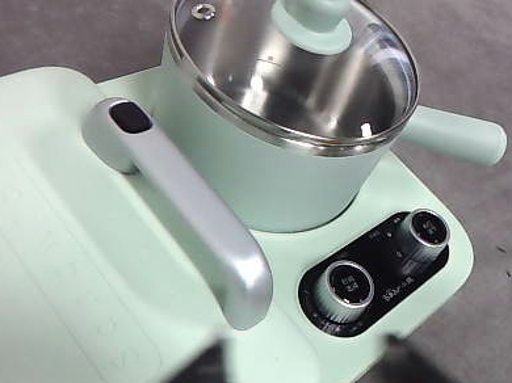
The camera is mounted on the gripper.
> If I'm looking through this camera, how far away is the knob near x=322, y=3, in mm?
It's 326 mm away.
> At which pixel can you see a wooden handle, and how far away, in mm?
There isn't a wooden handle in this view.
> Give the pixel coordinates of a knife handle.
The camera can't see the knife handle from here.
